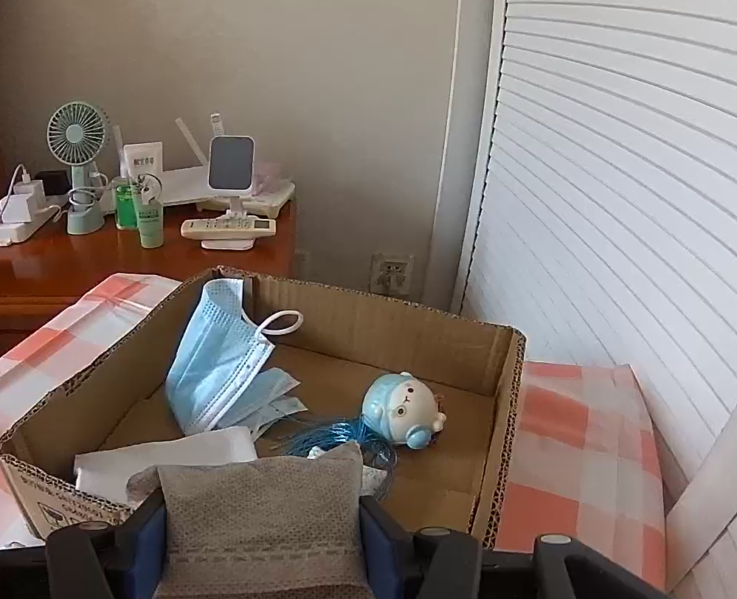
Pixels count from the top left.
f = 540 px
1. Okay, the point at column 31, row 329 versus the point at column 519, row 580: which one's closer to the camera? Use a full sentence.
Checking the point at column 31, row 329 against the point at column 519, row 580, the one with less depth is the point at column 519, row 580.
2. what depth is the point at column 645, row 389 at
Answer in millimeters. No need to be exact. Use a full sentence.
The distance from the camera to the point at column 645, row 389 is 471mm.
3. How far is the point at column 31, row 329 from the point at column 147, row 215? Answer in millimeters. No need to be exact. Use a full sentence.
Taking depth into account, the point at column 31, row 329 and the point at column 147, row 215 are 227mm apart.
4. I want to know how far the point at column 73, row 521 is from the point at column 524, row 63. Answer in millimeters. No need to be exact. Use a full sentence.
In the real scene, the point at column 73, row 521 and the point at column 524, row 63 are separated by 820mm, point to point.
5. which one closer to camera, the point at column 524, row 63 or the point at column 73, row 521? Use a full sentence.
Comparing the point at column 524, row 63 with the point at column 73, row 521, the nearer to the camera is the point at column 73, row 521.
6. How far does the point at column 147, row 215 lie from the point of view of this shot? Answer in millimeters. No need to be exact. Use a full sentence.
The point at column 147, row 215 sits 724mm from the camera.
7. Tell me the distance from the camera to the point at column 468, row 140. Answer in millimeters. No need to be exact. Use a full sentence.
The distance between the lens and the point at column 468, row 140 is 981mm.
